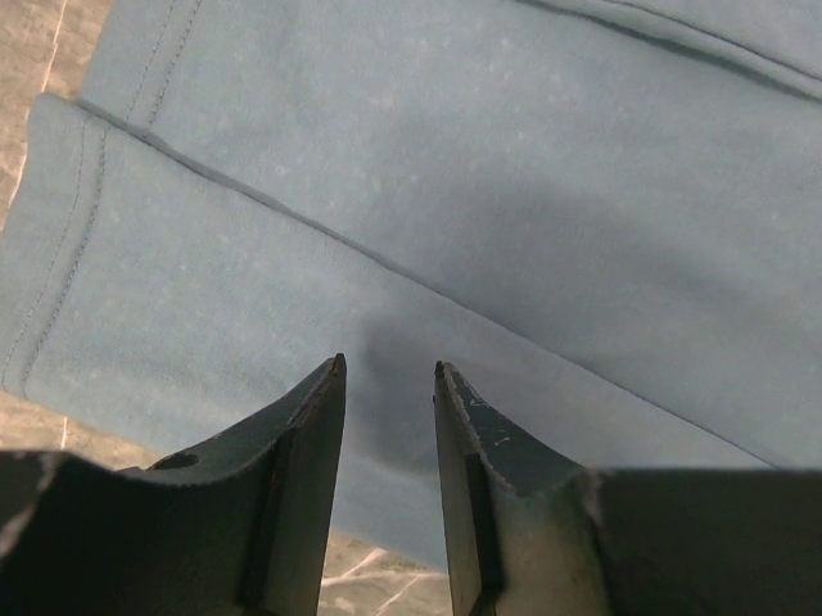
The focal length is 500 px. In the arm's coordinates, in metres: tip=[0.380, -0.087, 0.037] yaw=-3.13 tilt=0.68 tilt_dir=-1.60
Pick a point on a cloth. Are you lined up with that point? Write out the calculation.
Cloth: pixel (546, 199)
Going straight down, the gripper lands at: (390, 348)
Error right in the picture ≈ 0.050 m
Error up in the picture ≈ 0.050 m
Picture right, in the arm's axes = (cos(yaw), sin(yaw)) = (cos(-3.13), sin(-3.13)) = (-1.000, -0.012)
Picture up, in the arm's axes = (-sin(yaw), cos(yaw)) = (0.012, -1.000)
Move = error right × picture right + error up × picture up = 0.050 × (-1.000, -0.012) + 0.050 × (0.012, -1.000) = (-0.049, -0.051) m
Target = tip + move = (0.380, -0.087) + (-0.049, -0.051) = (0.331, -0.138) m
Distance to move = √((-0.049)² + (-0.051)²) = 0.071 m
Lined up (within 0.02 m)? 0.071 ≥ 0.02, so no
